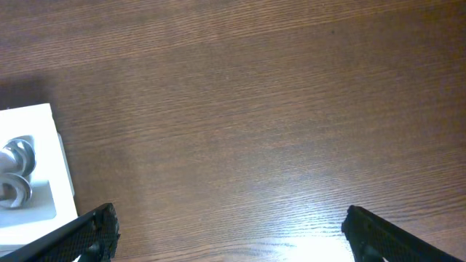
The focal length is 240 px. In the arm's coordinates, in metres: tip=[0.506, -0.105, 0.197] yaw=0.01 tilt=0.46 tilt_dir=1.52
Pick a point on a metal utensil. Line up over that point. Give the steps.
Metal utensil: pixel (17, 152)
Going straight down, the gripper lands at: (226, 162)
Gap right in the image ~ -0.224 m
Gap up in the image ~ 0.013 m
Image right, in the arm's axes = (cos(yaw), sin(yaw)) = (cos(0.01), sin(0.01)) = (1.000, 0.010)
Image up, in the arm's axes = (-sin(yaw), cos(yaw)) = (-0.010, 1.000)
Move = gap right * image right + gap up * image up = -0.224 * (1.000, 0.010) + 0.013 * (-0.010, 1.000) = (-0.224, 0.011) m
Goal = tip + move = (0.506, -0.105) + (-0.224, 0.011) = (0.282, -0.094) m
Distance to move = sqrt((-0.224)**2 + 0.011**2) = 0.224 m
Already lined up (within 0.02 m)? 0.224 >= 0.02, so no
